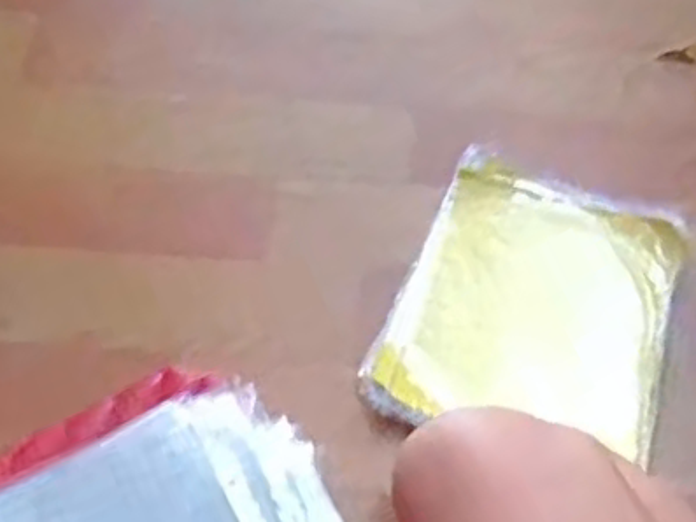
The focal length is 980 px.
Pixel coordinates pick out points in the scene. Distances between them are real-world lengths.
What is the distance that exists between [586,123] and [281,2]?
300mm

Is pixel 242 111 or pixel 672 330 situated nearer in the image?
pixel 672 330

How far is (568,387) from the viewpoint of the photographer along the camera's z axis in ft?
2.30

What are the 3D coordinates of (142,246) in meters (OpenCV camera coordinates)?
(-0.160, -0.012, 0.771)

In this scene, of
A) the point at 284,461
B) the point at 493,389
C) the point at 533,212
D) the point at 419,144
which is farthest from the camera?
the point at 419,144

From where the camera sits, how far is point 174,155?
791 mm

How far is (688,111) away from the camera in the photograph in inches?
34.36

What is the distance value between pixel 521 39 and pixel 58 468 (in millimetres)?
638

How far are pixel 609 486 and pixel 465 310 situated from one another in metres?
0.19

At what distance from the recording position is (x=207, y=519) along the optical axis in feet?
1.29

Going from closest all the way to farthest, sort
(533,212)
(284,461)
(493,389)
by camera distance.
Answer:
1. (284,461)
2. (493,389)
3. (533,212)

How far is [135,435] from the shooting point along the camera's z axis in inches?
16.07

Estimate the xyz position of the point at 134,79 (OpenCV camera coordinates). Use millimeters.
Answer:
(-181, -154, 836)

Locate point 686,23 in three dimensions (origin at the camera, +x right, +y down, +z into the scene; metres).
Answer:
(0.309, -0.217, 0.884)

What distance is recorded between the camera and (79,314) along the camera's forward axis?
754mm

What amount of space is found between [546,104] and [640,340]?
262mm

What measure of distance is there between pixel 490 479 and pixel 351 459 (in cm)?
16.3

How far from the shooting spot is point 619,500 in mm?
563

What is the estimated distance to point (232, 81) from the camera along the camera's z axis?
0.85 metres

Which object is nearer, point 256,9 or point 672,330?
point 672,330

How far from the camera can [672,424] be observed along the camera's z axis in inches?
27.41

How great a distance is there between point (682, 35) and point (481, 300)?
348 millimetres

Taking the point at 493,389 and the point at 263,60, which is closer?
the point at 493,389
